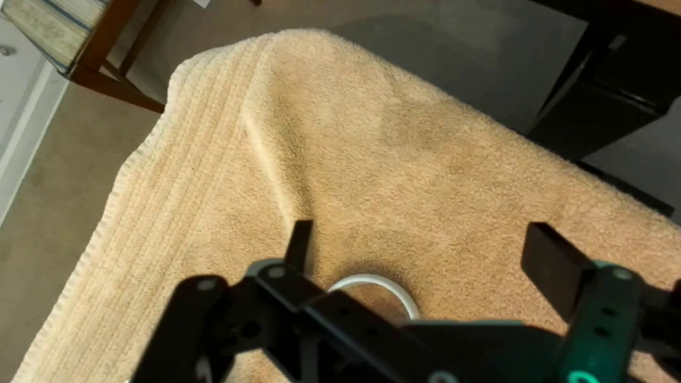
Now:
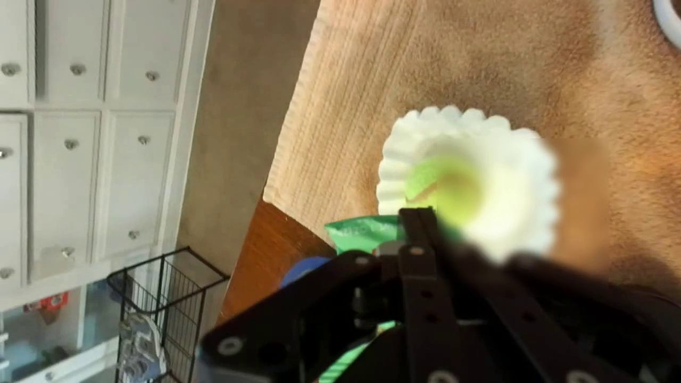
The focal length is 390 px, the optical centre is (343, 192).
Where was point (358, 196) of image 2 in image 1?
out of view
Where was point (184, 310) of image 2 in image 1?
out of view
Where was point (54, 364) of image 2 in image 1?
out of view
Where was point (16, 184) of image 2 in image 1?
out of view
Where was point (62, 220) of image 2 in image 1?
out of view
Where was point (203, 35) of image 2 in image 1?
[34, 136]
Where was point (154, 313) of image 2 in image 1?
out of view
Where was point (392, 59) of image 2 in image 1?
[143, 309]
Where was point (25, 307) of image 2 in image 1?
out of view
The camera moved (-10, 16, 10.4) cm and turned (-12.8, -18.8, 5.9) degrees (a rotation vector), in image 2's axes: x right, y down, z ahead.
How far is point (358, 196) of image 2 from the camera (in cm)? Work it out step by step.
Same point in image 1: out of view, so can't triangulate
Estimated depth ≈ 40.6 cm
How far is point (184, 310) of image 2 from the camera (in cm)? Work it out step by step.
Same point in image 1: out of view, so can't triangulate
Estimated depth ≈ 184.4 cm
